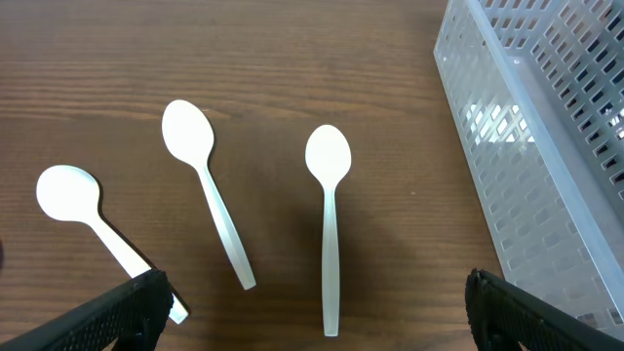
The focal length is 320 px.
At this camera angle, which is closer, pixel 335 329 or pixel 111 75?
pixel 335 329

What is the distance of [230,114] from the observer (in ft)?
0.933

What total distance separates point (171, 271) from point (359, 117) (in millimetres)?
196

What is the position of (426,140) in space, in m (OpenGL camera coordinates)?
(0.098, 0.031, -0.277)

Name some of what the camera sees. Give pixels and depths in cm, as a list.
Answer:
- spoons [329, 157]: 25.9 cm

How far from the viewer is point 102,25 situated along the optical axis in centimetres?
35.1

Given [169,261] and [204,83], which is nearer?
[169,261]

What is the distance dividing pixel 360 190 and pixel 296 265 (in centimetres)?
7.6

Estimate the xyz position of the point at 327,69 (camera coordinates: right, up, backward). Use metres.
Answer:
(0.013, 0.109, -0.323)

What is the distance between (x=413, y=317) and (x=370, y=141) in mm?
141

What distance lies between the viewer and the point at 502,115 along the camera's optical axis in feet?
0.678

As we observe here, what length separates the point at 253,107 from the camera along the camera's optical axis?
0.290 m

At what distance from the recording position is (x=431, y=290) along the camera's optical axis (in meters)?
0.208

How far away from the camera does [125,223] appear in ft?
0.734

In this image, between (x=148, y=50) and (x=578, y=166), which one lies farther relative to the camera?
(x=148, y=50)

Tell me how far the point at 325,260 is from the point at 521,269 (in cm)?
12.3

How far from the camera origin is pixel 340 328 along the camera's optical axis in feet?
0.633

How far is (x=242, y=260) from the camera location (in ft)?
0.695
